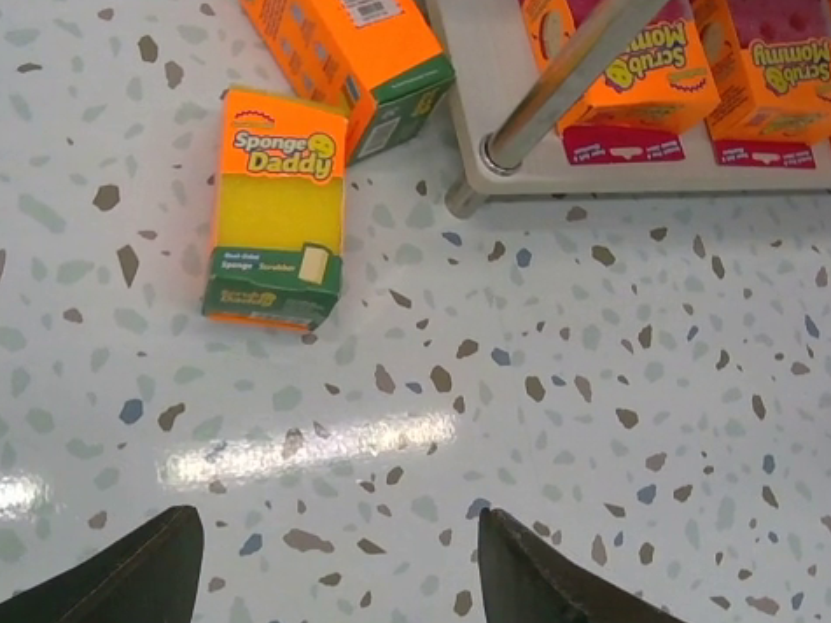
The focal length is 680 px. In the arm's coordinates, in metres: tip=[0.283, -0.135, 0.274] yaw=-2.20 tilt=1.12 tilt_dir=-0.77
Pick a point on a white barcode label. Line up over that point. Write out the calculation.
White barcode label: at (370, 11)
Where the gripper would land: (225, 559)
Offset right in the picture ≈ 0.061 m
Offset up in the picture ≈ 0.325 m
Picture right, in the arm's axes = (cos(yaw), sin(yaw)) = (cos(-2.20), sin(-2.20)) = (-0.589, -0.808)
Picture up, in the arm's axes = (-sin(yaw), cos(yaw)) = (0.808, -0.589)
Move = offset right × picture right + offset up × picture up = 0.061 × (-0.589, -0.808) + 0.325 × (0.808, -0.589) = (0.227, -0.241) m
Goal = tip + move = (0.283, -0.135) + (0.227, -0.241) = (0.510, -0.376) m
Distance to move = √(0.227² + (-0.241)²) = 0.331 m
Lined up before moving (within 0.02 m)? 0.331 ≥ 0.02, so no
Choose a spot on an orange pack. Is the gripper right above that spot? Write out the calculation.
Orange pack: at (354, 46)
Where the gripper would land: (225, 559)
Offset right in the picture ≈ 0.052 m
Offset up in the picture ≈ 0.297 m
Picture right, in the arm's axes = (cos(yaw), sin(yaw)) = (cos(-2.20), sin(-2.20)) = (-0.589, -0.808)
Picture up, in the arm's axes = (-sin(yaw), cos(yaw)) = (0.808, -0.589)
Move = offset right × picture right + offset up × picture up = 0.052 × (-0.589, -0.808) + 0.297 × (0.808, -0.589) = (0.209, -0.217) m
Goal = tip + move = (0.283, -0.135) + (0.209, -0.217) = (0.492, -0.352) m
Distance to move = √(0.209² + (-0.217)²) = 0.301 m
Lined up (within 0.02 m)? 0.301 ≥ 0.02, so no
